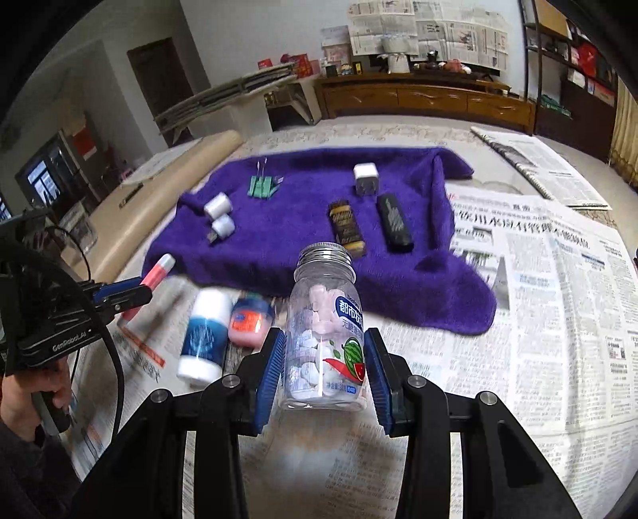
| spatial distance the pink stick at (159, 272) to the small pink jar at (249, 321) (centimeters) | 10.7 |
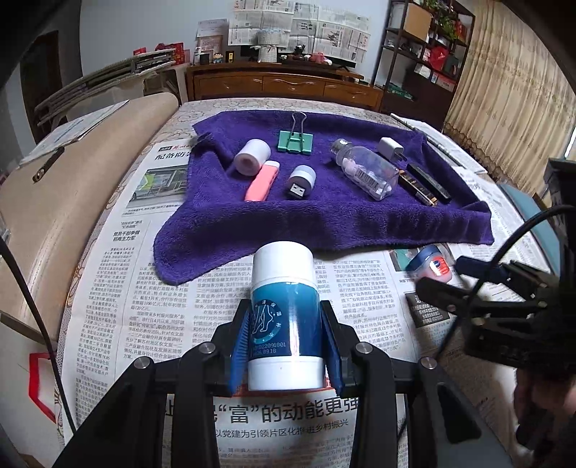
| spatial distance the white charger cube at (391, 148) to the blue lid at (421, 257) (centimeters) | 18.6 |
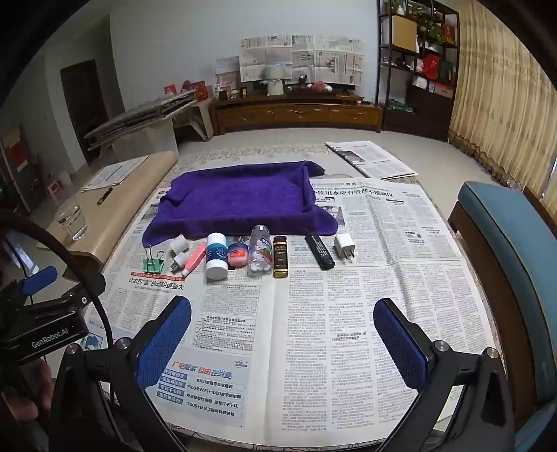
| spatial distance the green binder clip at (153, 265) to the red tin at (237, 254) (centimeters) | 17.7 |
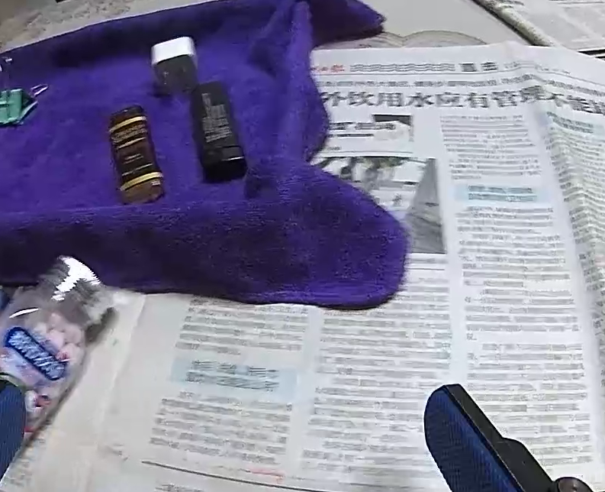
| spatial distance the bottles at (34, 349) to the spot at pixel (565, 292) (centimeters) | 21.1 |
